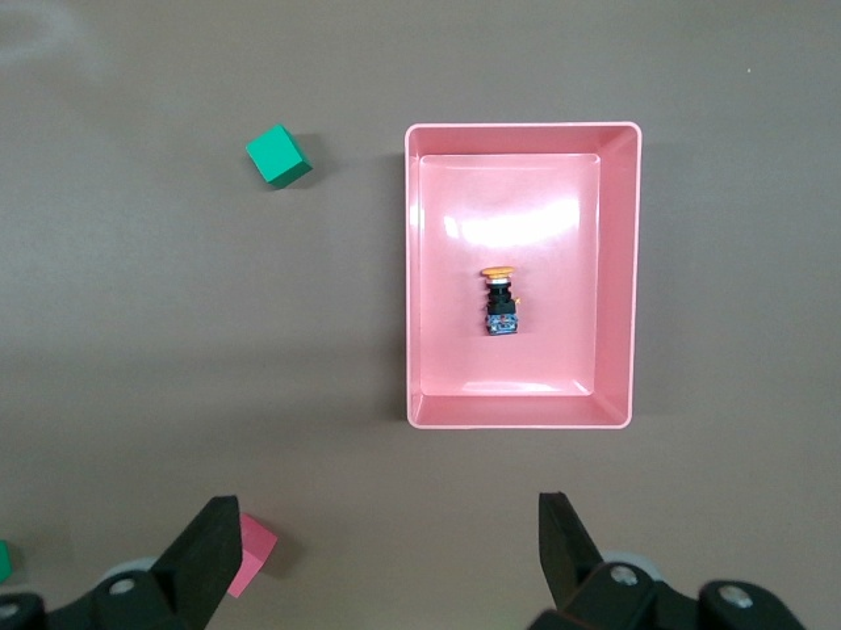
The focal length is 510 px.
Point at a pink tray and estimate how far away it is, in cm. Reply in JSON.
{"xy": [539, 200], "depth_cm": 61.6}
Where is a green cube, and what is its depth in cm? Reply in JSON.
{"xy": [281, 163], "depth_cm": 57.3}
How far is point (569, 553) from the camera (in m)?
0.12
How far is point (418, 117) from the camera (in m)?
0.61
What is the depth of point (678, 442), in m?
0.64
